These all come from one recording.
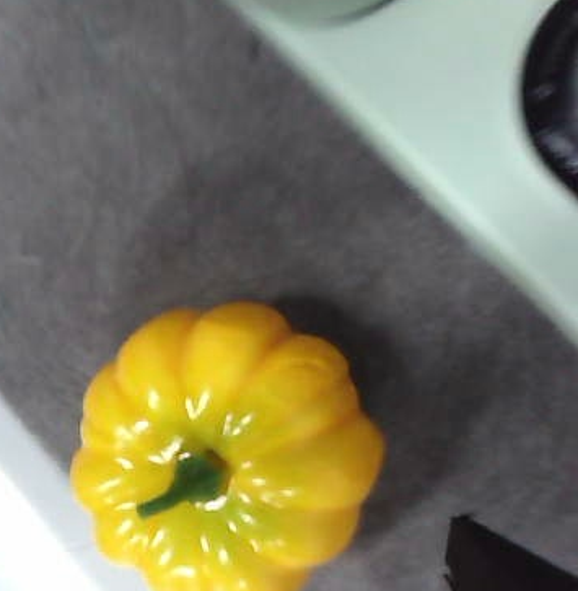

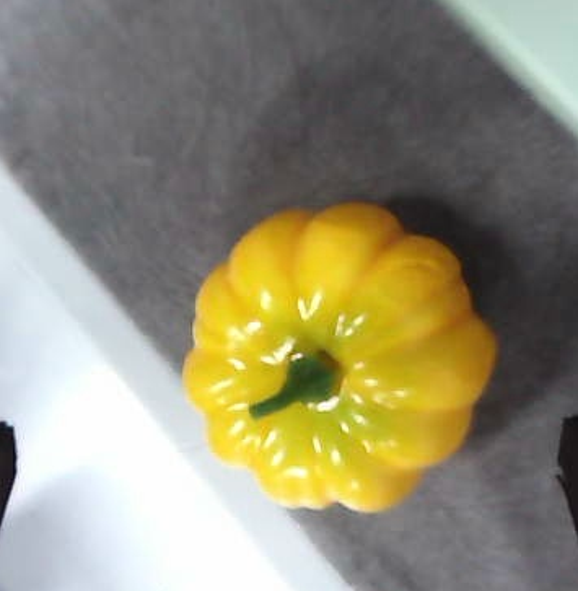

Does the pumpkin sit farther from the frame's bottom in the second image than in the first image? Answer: yes
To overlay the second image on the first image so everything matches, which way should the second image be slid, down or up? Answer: down
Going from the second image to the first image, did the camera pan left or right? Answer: right
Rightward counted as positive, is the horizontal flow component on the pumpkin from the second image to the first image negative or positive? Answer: negative
